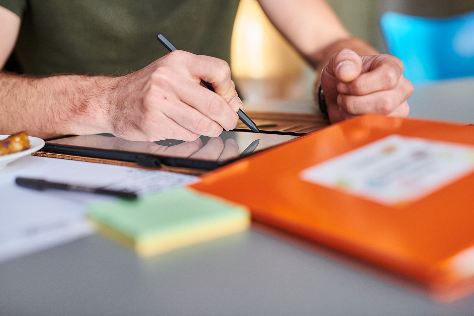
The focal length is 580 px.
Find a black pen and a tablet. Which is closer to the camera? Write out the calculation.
Black pen: pixel (71, 188), depth ≈ 40.6 cm
Tablet: pixel (170, 148), depth ≈ 51.7 cm
Comparison: 40.6 < 51.7
Closer: black pen
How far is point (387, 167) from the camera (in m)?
0.381
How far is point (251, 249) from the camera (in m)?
0.341
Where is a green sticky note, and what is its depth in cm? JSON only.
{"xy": [168, 220], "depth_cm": 34.6}
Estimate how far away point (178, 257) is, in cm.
33.5
